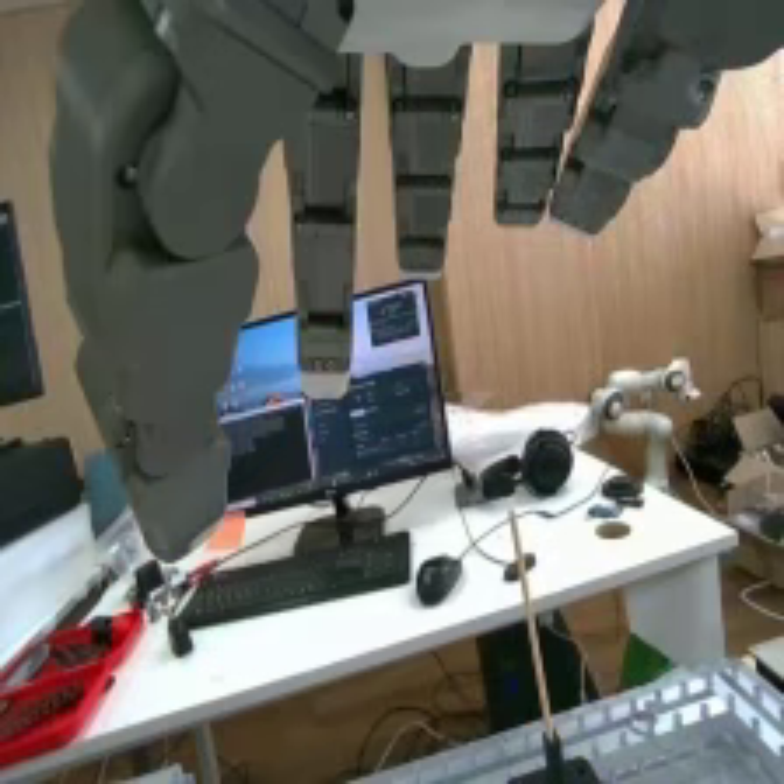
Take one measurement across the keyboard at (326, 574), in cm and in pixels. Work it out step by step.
Real size ≈ 42.2 cm
Opposite edges: (191, 603), (407, 558)
Apparent size = √((407 − 191)² + (603 − 558)²) = 221 px
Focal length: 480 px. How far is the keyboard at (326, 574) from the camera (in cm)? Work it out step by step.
Depth = focal length × real size / apparent size = 480 × 42.2 / 221 = 91.7 cm
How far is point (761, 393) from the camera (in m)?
2.933
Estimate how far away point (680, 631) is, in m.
0.767
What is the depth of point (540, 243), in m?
2.636
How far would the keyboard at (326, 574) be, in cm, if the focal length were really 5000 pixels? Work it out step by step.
Depth = focal length × real size / apparent size = 5000 × 42.2 / 221 = 954.8 cm
